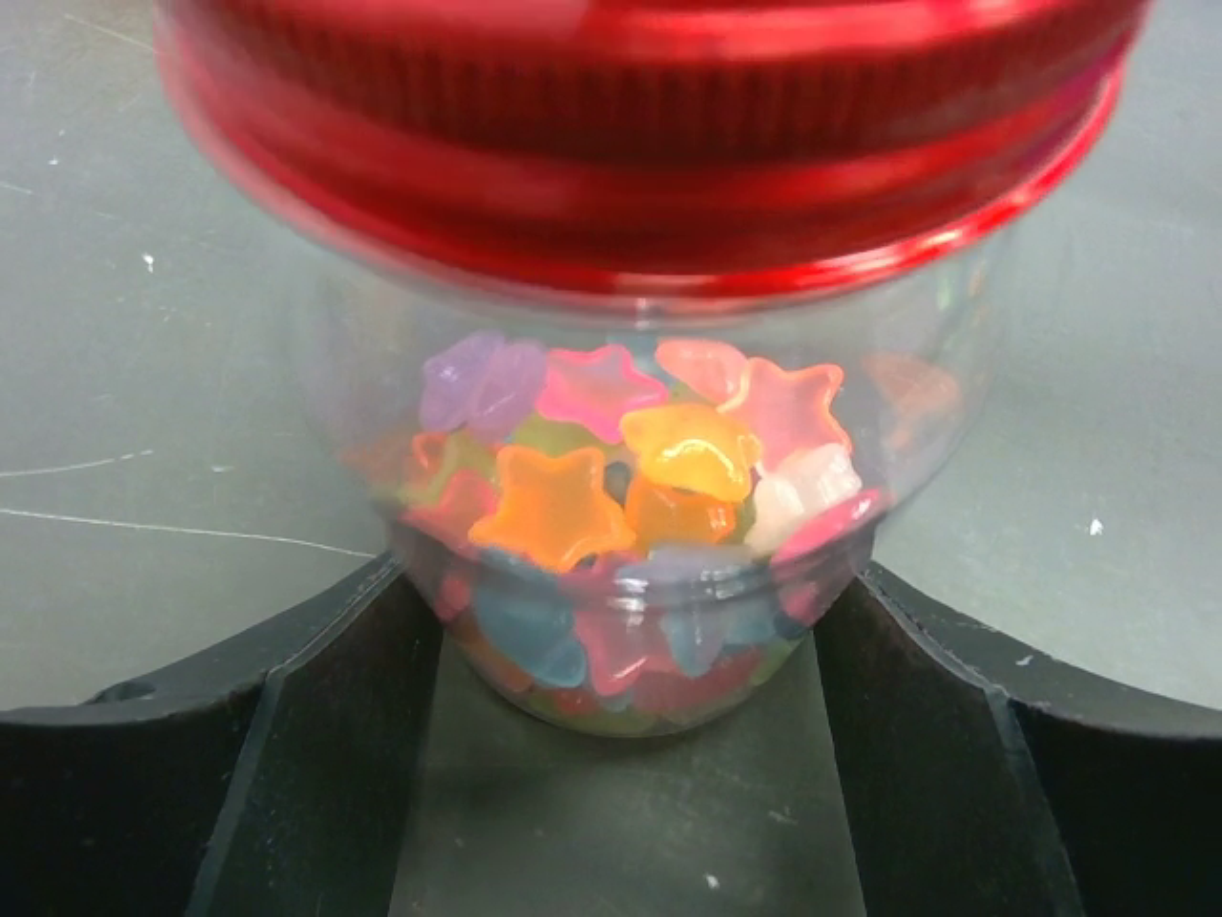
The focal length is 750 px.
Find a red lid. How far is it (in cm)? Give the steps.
Pixel: (898, 109)
Endpoints: (207, 148), (1087, 148)
Span in pixels = 1087 - 207 = 880 px
Actual span ≈ 27.0 cm
Distance from the camera = focal length · actual span / span in pixels = 750 · 27.0 / 880 = 23.0 cm
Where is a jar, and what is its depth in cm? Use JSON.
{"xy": [652, 287], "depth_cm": 19.6}
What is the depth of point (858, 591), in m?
0.114
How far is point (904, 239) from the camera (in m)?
0.211
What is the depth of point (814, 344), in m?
0.188
